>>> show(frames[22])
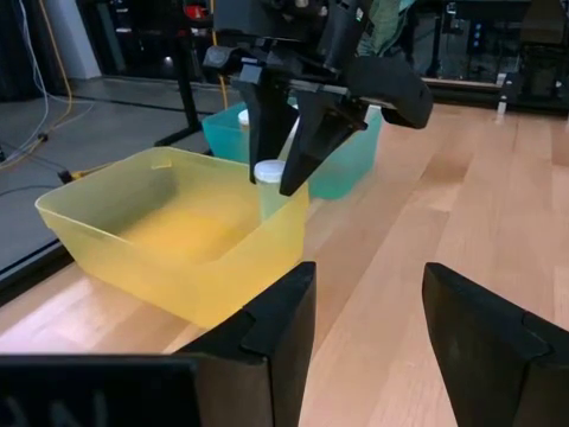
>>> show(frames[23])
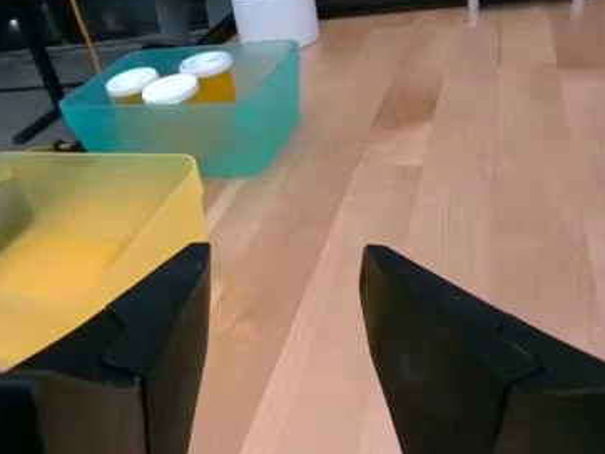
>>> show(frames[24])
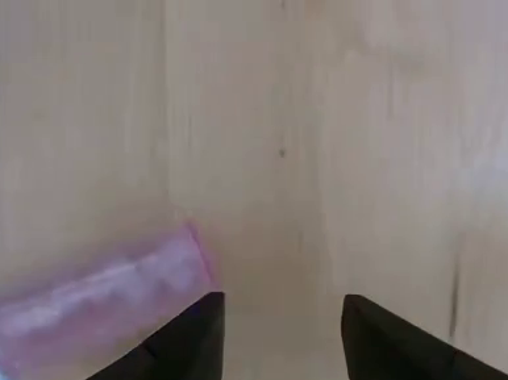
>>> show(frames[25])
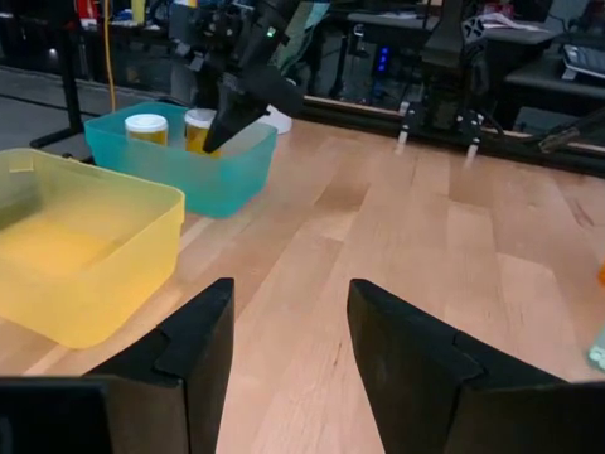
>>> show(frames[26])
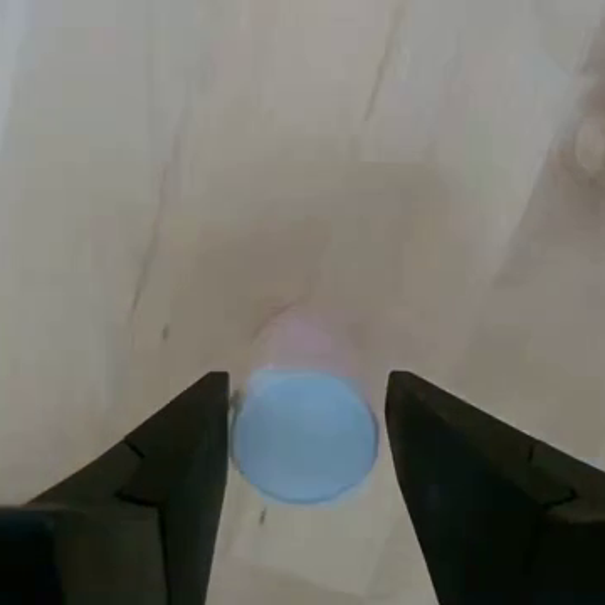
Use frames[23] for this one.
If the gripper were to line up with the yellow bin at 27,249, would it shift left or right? Should be left.
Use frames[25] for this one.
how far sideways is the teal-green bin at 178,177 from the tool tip Maybe 8.6 cm to the left.
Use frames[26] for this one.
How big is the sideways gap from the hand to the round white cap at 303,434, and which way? About 0.2 cm to the left.
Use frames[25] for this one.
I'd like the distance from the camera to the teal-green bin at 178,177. Its depth is about 40.1 cm.
